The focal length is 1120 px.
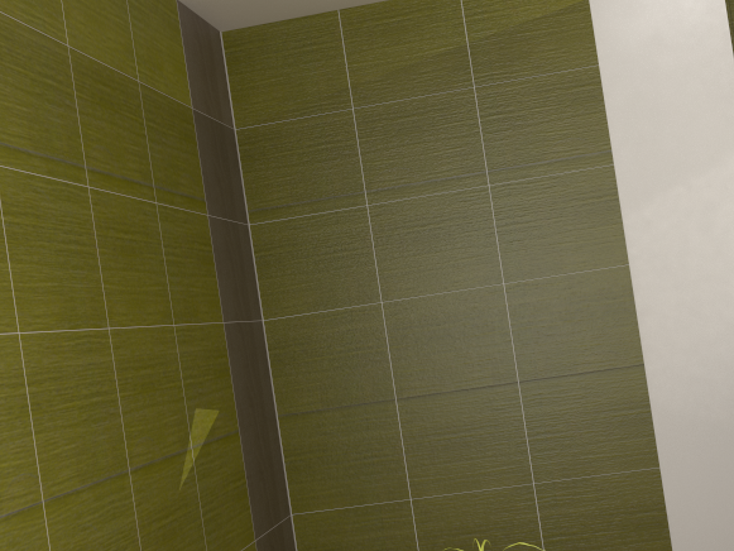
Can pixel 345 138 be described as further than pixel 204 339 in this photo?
Yes

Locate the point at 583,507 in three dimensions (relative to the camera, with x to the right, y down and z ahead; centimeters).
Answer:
(89, 96, 455)

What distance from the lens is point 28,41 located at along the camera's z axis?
308cm

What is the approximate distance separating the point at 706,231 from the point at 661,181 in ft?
0.91

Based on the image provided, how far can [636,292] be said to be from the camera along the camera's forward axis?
4.54 meters

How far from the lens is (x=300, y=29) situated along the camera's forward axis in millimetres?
4829

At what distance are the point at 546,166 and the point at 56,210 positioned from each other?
7.28ft

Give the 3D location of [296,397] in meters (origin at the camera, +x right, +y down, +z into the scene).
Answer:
(-0.30, 0.52, 4.79)

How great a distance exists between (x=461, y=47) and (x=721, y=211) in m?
1.27

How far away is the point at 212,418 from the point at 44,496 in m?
1.28

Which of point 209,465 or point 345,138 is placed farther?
point 345,138

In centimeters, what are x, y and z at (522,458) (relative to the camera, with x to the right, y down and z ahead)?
(65, 76, 460)

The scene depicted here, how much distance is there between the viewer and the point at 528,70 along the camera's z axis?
15.2ft

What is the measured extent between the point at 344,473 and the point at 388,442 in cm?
23

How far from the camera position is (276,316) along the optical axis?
4.82 m

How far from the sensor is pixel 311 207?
4.80m

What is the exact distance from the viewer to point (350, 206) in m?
4.77

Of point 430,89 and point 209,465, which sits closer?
point 209,465

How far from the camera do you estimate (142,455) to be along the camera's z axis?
337 cm

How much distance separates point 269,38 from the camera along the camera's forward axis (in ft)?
15.9

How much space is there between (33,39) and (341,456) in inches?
90.5
